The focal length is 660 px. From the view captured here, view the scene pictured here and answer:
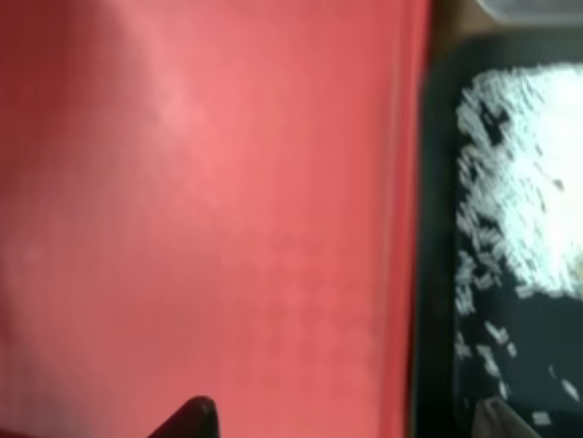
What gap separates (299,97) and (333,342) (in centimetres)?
12.1

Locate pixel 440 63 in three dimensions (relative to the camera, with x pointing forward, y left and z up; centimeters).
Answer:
(25.5, -6.0, 6.2)

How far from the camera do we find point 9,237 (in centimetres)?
40.5

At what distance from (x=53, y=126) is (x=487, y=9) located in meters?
0.250

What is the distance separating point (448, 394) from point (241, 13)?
0.212 meters

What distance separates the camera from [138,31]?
35.9 cm

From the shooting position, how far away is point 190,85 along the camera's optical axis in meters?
0.347

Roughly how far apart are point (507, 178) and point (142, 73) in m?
0.202

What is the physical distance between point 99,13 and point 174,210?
12.0cm

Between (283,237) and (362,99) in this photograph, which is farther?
(283,237)

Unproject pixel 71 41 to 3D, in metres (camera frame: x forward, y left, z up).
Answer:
(0.379, 0.124, 0.102)

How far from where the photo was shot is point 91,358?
0.383 meters

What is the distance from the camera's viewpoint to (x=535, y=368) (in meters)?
0.282

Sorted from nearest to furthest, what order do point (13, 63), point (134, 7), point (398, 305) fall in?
point (398, 305), point (134, 7), point (13, 63)

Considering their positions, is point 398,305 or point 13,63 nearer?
point 398,305

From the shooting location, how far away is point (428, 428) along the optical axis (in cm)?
27.9

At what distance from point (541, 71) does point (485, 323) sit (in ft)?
0.375

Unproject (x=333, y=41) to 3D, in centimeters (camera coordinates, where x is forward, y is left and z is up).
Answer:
(31.4, -2.1, 8.6)

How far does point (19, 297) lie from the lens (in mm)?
403

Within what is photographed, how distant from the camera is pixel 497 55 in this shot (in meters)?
0.268

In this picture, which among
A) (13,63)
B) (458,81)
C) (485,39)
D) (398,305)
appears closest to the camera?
(485,39)

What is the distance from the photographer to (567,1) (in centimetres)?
26.5

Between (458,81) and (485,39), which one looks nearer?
(485,39)
